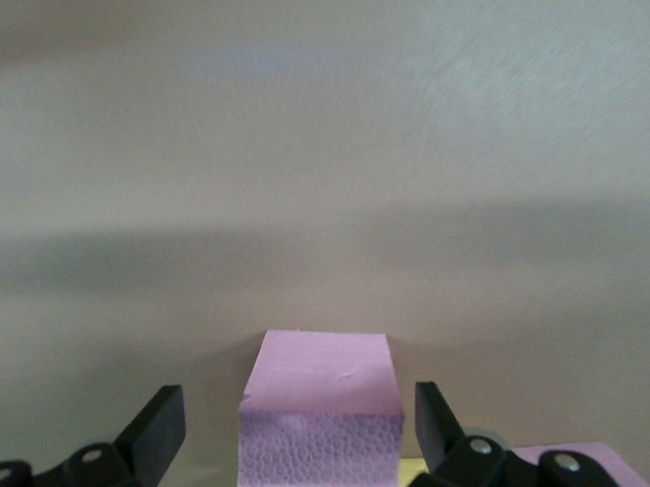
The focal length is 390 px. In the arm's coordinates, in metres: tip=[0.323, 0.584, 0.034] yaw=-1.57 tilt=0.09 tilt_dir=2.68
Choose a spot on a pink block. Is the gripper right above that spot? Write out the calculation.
Pink block: pixel (320, 397)
Where the gripper would land: (301, 387)
Gap right in the image ≈ 0.009 m
Gap up in the image ≈ 0.006 m (measured in the arm's xy plane; from this camera angle, the point appears below the landing spot)
Image right, in the arm's axes = (cos(yaw), sin(yaw)) = (cos(-1.57), sin(-1.57)) = (0.001, -1.000)
Image up, in the arm's axes = (-sin(yaw), cos(yaw)) = (1.000, 0.001)
Move = gap right × image right + gap up × image up = 0.009 × (0.001, -1.000) + 0.006 × (1.000, 0.001) = (0.006, -0.009) m
New position = tip + move = (0.323, 0.584) + (0.006, -0.009) = (0.329, 0.575) m
Length of the move = √(0.006² + (-0.009)²) = 0.011 m
Lined up (within 0.02 m)? 0.011 < 0.02, so yes
